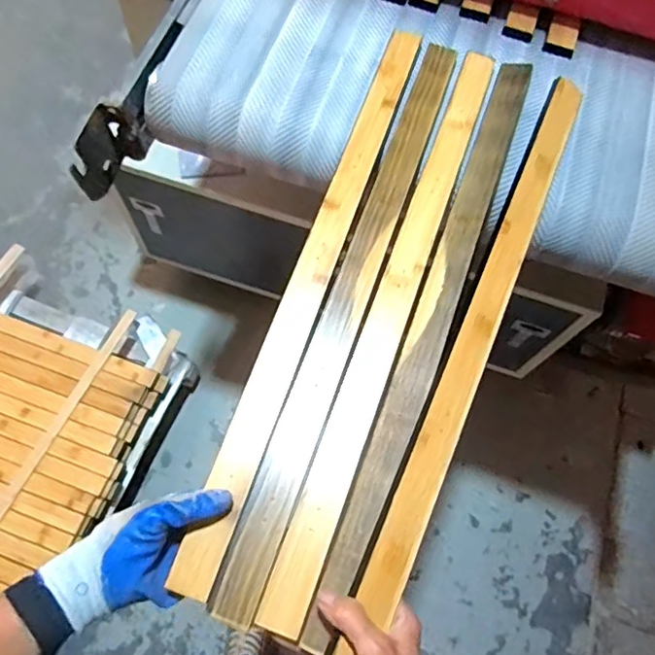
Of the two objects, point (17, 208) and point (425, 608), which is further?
point (17, 208)

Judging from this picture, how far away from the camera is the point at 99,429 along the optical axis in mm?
1238

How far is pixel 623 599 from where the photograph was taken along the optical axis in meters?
1.350

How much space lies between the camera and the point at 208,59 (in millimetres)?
738

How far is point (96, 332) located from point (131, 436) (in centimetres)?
31.7

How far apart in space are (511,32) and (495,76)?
11.1 centimetres

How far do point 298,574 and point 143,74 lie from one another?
631 mm

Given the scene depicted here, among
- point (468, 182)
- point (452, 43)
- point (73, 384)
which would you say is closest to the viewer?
point (468, 182)

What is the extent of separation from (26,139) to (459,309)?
1.753 meters

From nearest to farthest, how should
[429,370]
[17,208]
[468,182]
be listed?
[429,370] < [468,182] < [17,208]

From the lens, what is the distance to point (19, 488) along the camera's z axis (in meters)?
1.185

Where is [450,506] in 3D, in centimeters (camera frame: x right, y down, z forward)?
(31.8, 46.3, 143.8)

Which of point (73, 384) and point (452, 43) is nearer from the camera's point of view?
point (452, 43)

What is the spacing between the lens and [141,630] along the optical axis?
1283 mm

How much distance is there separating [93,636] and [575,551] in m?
1.178

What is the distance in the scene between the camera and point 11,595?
0.437 meters

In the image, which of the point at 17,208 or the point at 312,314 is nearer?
the point at 312,314

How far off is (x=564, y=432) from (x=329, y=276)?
1.144m

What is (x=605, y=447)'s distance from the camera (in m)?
1.490

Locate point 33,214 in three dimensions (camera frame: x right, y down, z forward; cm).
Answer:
(-93.6, -36.1, 177.4)

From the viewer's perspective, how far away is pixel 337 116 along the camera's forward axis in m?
0.719

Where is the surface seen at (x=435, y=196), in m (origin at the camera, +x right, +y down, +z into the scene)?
(0.125, -0.150, 0.641)

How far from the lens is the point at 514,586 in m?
1.354
